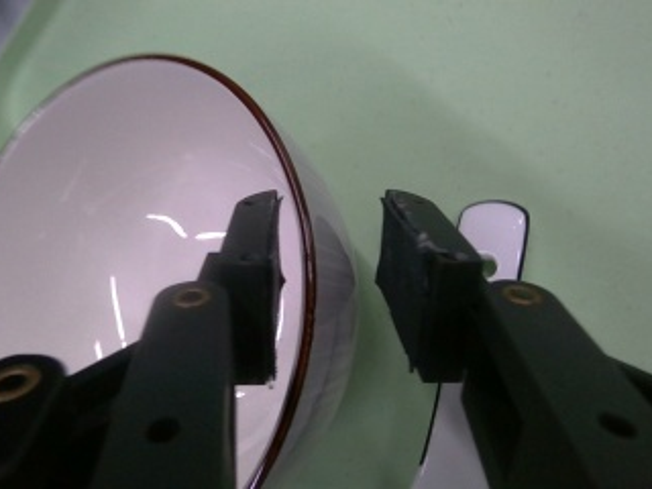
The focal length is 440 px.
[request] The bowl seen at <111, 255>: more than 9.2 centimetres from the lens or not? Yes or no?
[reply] yes
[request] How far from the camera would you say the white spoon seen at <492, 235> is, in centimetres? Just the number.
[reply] 11.6
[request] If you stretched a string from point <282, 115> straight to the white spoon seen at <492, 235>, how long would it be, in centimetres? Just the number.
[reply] 8.6
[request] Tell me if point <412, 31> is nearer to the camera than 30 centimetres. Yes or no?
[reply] yes
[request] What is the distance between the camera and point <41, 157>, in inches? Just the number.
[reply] 6.2
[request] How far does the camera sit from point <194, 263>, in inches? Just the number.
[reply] 6.6
